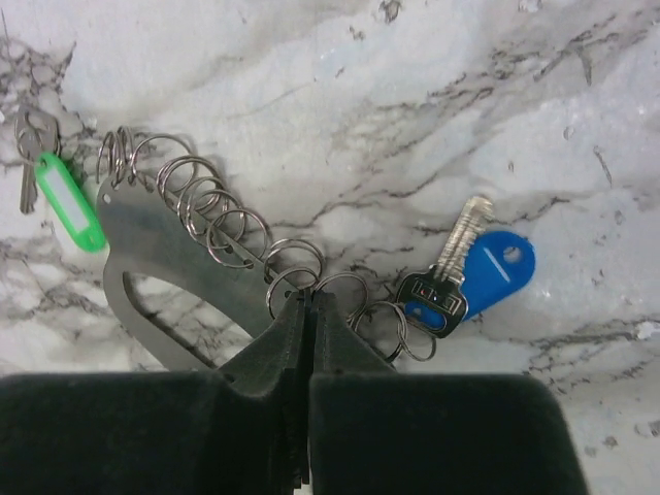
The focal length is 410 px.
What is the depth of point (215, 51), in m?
0.149
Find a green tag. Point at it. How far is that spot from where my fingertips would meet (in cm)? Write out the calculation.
Where the fingertips would meet: pixel (317, 303), depth ≈ 14.9 cm
Green tag: pixel (76, 216), depth ≈ 18.2 cm
Forward = object depth − fingertip depth = 18.2 − 14.9 = 3.3 cm
Right of the fingertips ≈ -11.1 cm
Down from the fingertips ≈ -3.5 cm
Total distance = √(forward² + right² + down²) = √(3.3² + (-11.1)² + (-3.5)²) = 12.1 cm
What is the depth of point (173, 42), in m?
0.153
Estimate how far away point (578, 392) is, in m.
0.142
